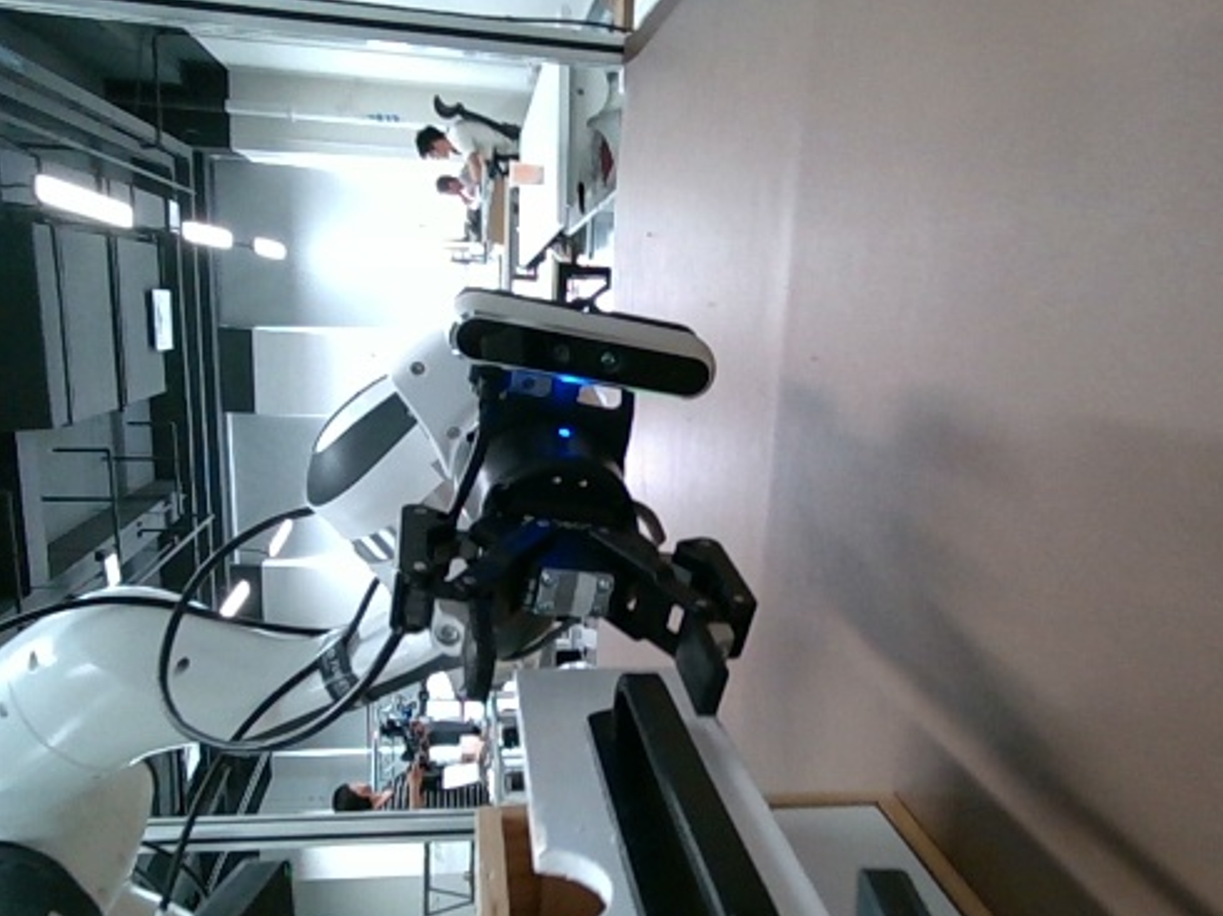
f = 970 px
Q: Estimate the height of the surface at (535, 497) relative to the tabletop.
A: Roughly 18.1 centimeters
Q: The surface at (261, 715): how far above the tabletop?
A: Roughly 33.2 centimeters
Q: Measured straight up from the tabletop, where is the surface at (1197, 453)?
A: Roughly 0.0 centimeters
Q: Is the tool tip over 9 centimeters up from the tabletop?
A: Yes
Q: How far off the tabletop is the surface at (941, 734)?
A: Roughly 0.0 centimeters
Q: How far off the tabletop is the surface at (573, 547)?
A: Roughly 16.6 centimeters
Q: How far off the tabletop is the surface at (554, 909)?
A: Roughly 17.0 centimeters
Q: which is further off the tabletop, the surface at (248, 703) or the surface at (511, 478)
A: The surface at (248, 703)
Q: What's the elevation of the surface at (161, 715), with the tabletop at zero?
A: Roughly 38.9 centimeters
